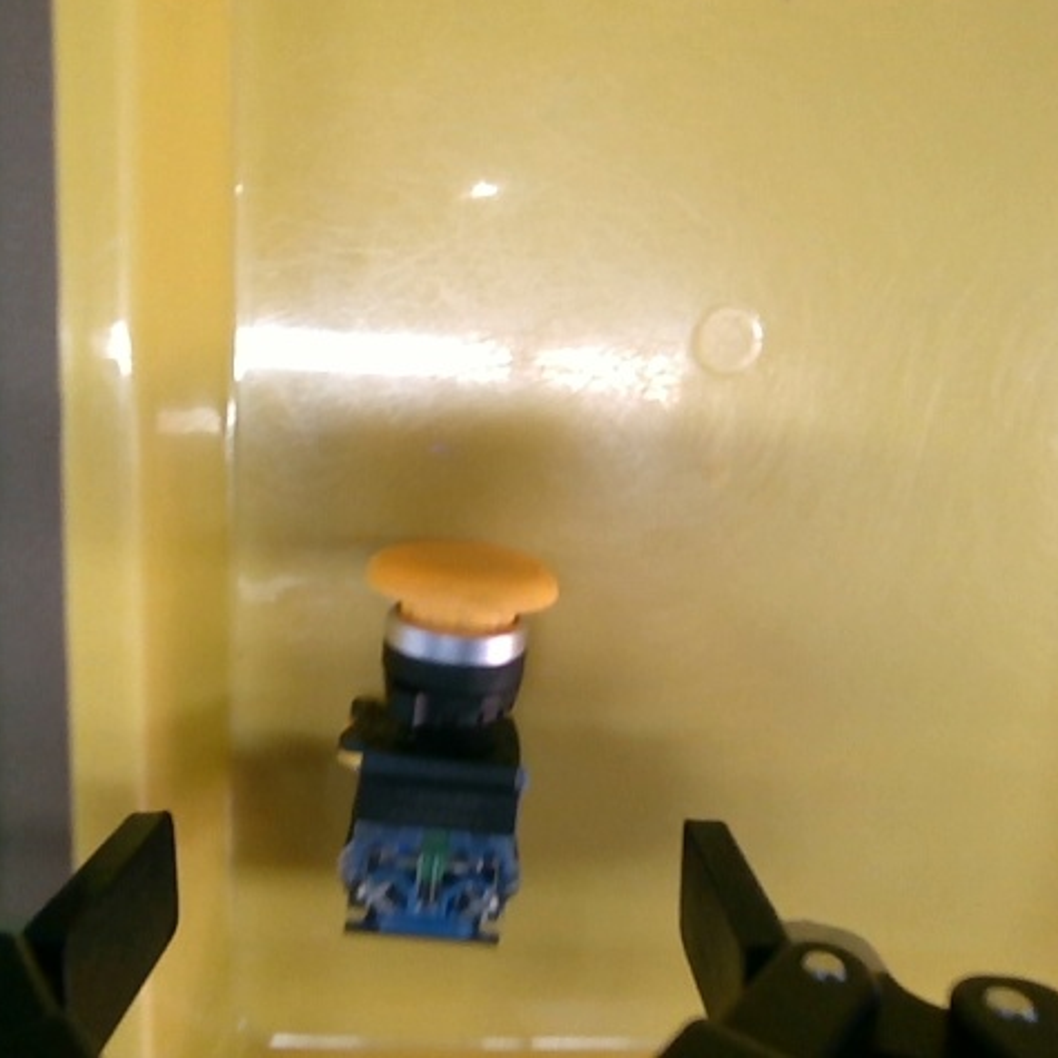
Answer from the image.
Q: To get the yellow tray at (771, 310) out of the picture by the longest sideways route, do I slide it right or left?
A: Left
Q: Does the part of the yellow tray at (771, 310) lie within pixel columns width / 2 to width?
A: Yes
